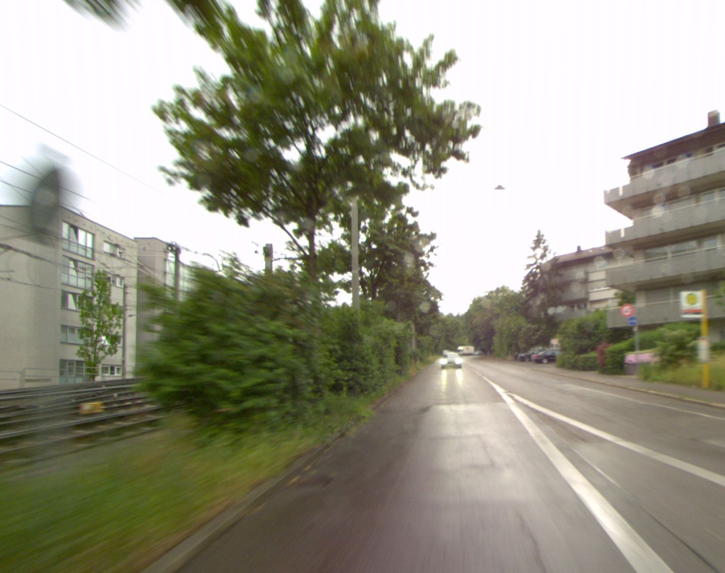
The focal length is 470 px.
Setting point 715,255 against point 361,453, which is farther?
point 715,255

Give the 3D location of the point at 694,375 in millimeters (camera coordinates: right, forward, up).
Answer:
(11670, 14311, -2999)

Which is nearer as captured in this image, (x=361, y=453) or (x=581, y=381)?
(x=361, y=453)

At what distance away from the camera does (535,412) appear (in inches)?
346

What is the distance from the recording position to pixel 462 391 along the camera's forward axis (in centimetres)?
1819

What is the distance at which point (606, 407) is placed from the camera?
9.13 metres

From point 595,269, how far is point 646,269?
38.1 metres

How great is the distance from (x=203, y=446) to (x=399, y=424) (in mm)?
5426

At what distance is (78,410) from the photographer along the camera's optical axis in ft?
59.2

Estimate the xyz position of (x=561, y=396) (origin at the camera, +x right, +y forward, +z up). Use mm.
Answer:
(5148, 11267, -2801)

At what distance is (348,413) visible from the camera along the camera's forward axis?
10800 millimetres

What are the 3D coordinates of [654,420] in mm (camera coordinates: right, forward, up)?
(5195, 7316, -2332)

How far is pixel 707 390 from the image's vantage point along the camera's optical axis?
10.8 m

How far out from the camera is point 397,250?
19.2 meters

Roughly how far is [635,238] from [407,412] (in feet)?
83.1

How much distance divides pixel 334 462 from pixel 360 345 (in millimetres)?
7440

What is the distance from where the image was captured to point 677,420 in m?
7.22

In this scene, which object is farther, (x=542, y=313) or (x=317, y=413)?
(x=542, y=313)

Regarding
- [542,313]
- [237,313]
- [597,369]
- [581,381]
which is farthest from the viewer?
[542,313]

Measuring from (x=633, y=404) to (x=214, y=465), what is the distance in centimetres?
839

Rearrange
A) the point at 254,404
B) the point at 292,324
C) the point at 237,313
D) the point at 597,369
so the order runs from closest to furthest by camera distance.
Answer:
1. the point at 254,404
2. the point at 237,313
3. the point at 292,324
4. the point at 597,369

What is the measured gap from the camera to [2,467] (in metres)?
3.95

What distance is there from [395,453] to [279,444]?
200cm
